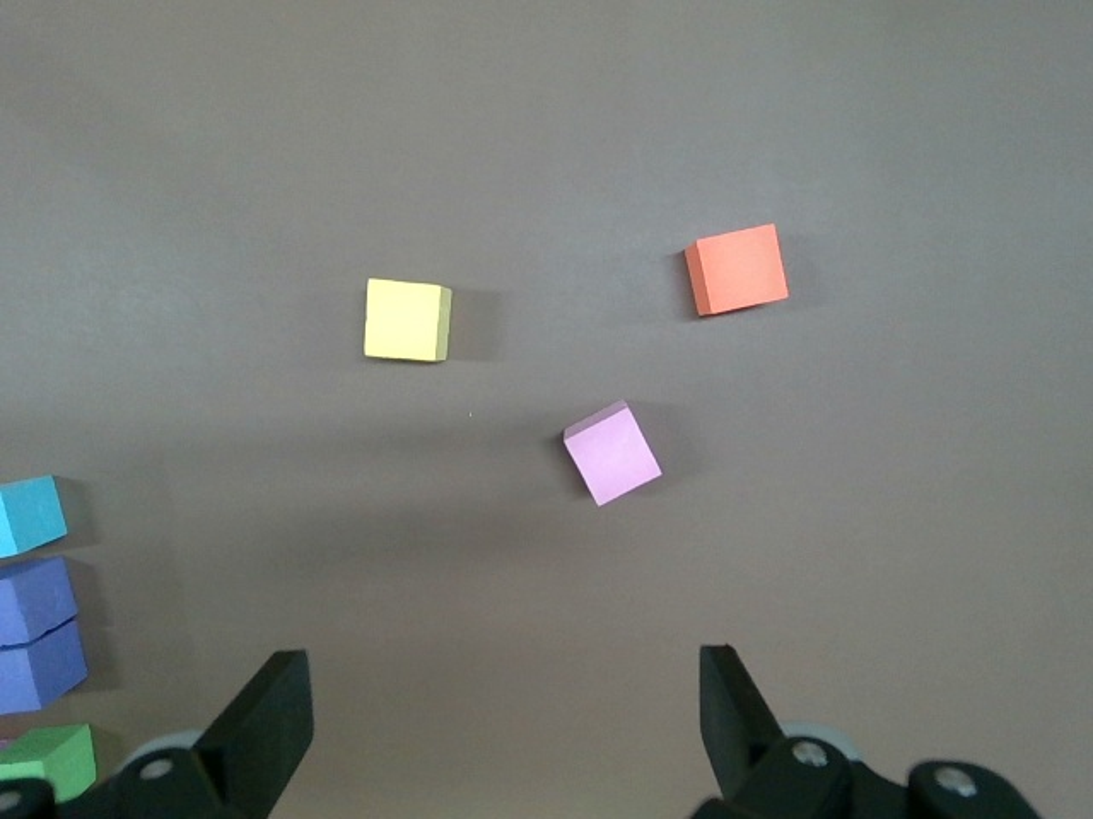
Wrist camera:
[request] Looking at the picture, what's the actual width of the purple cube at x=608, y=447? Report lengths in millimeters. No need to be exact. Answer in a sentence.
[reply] The purple cube at x=608, y=447 measures 58 mm across.
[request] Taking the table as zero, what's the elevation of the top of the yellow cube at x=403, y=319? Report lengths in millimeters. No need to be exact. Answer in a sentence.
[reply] Measured up from the table, the highest point of the yellow cube at x=403, y=319 is at 60 mm.
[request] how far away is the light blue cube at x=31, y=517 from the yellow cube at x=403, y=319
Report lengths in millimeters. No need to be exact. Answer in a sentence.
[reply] The actual distance between the yellow cube at x=403, y=319 and the light blue cube at x=31, y=517 is close to 397 mm.
